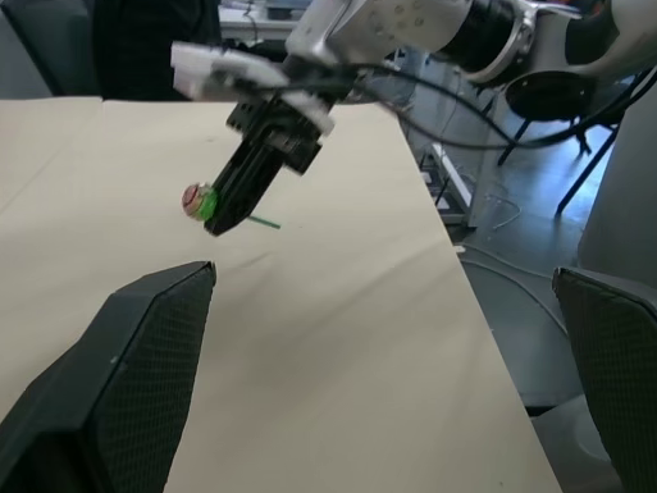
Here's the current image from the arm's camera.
What is the depth value of pixel (439, 331)?
~13.2in
What is the depth value of pixel (486, 81)?
~14.0in
What is the depth value of pixel (507, 473)?
~9.8in
What is the depth value of pixel (114, 297)?
~3.1in
